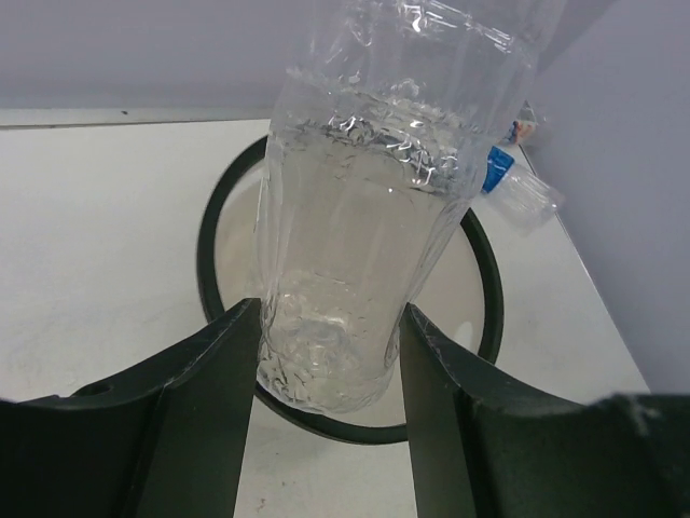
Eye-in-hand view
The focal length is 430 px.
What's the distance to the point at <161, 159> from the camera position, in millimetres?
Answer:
494 millimetres
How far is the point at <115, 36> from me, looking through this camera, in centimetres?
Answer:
43.5 centimetres
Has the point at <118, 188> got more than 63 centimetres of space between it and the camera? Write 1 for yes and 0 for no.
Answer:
0
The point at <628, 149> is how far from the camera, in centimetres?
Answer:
68.1 centimetres
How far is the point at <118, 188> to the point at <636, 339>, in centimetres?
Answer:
80.7 centimetres
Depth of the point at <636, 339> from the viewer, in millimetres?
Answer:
705 millimetres
